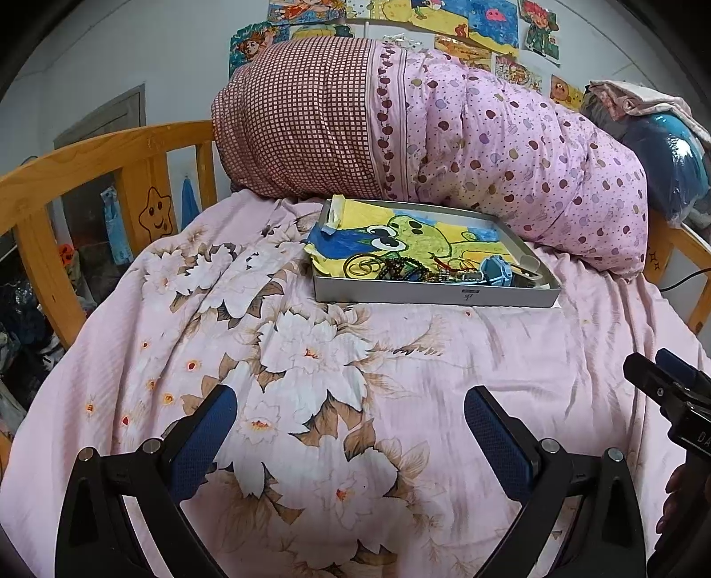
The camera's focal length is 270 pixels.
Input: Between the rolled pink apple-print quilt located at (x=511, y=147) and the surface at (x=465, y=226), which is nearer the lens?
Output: the rolled pink apple-print quilt located at (x=511, y=147)
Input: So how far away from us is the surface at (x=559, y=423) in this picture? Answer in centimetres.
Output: approx. 17.8 centimetres
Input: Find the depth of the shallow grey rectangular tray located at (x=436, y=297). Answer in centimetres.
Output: approx. 30.8 centimetres
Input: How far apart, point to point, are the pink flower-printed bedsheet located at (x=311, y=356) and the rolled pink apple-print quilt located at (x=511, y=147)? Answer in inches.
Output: approx. 18.7 inches
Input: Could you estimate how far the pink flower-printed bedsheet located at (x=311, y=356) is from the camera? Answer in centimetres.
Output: approx. 23.7 centimetres
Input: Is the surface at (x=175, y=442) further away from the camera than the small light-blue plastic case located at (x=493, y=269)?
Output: nope
